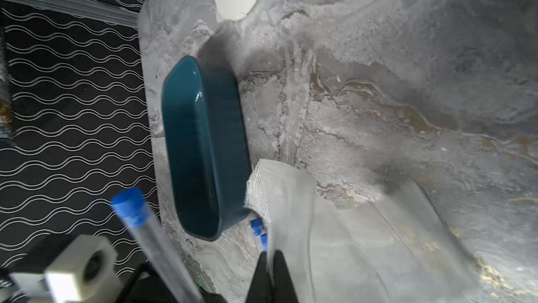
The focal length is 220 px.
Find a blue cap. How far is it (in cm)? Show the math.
Location: (129, 202)
Edges: (121, 191), (142, 223)
Span in the image = sqrt((142 - 121)**2 + (223 - 191)**2) = 38 px
True span ~ 2.1 cm
Distance = focal length * true span / span in the image = 220 * 2.1 / 38 = 12.2 cm
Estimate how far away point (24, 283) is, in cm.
14.7
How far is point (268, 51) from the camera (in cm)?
28.1
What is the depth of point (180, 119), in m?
0.41
